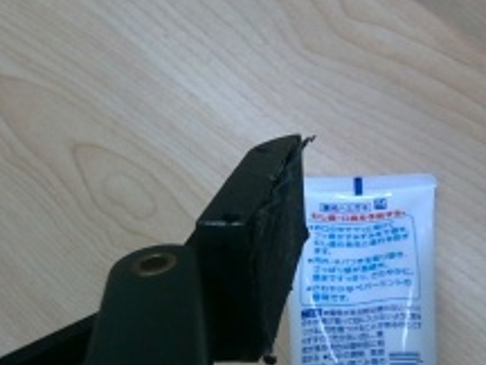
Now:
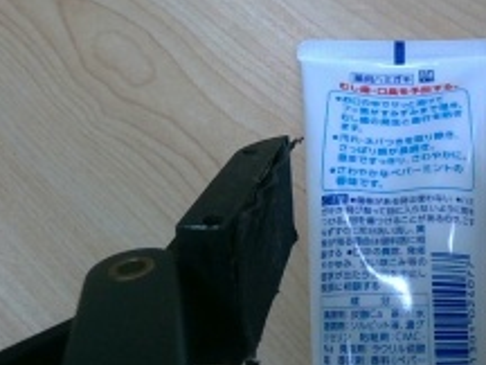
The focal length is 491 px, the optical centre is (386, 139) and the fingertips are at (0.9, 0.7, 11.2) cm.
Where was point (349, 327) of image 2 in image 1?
out of view
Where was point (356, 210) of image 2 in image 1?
[329, 321]
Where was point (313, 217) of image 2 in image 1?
[296, 325]
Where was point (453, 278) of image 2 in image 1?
out of view
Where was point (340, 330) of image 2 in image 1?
out of view
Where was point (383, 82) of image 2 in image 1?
[346, 210]
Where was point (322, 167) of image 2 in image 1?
[301, 286]
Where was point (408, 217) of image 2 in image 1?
[370, 325]
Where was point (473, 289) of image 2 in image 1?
out of view
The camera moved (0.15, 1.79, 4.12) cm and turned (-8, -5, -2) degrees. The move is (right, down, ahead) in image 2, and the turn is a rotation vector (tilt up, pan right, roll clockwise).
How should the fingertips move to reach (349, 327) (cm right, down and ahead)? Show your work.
In image 1: out of view, so can't triangulate
Depth ≈ 11.9 cm
Right of the camera = (x - centre x) * depth / focal length = (349 - 386) * 11.9 / 491 = -0.9 cm
Down from the camera = (y - centre y) * depth / focal length = (327 - 139) * 11.9 / 491 = 4.6 cm
From the fingertips = (right, down, depth) - fingertips = (-0.9, 4.6, 11.9) - (0.9, 0.7, 11.2) = (-1.8, 3.9, 0.7) cm
Between the fingers? no
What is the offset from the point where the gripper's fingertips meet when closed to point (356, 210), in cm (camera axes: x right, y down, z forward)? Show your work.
In image 1: (329, 321)
Lens distortion: small
With the camera's turn undone = (329, 321) rotated by (8, 5, 2) degrees = (369, 244)
Shift in y = 244 - 210 = 34 px
Pixels from centre = 244 - 139 = 105 px
Depth = (focal length * move down - pixels from centre * move ahead) / shift = (491 * 1.79 - 105 * 4.12) / 34 = (878.89 - 432.6) / 34 = 446.29 / 34 = 13.1 cm
Right of the camera = (x - centre x) * depth / focal length = (356 - 386) * 13.1 / 491 = -0.8 cm
Down from the camera = (y - centre y) * depth / focal length = (210 - 139) * 13.1 / 491 = 1.9 cm
From the fingertips = (right, down, depth) - fingertips = (-0.8, 1.9, 13.1) - (0.9, 0.7, 11.2) = (-1.7, 1.2, 1.9) cm
Between the fingers? maybe
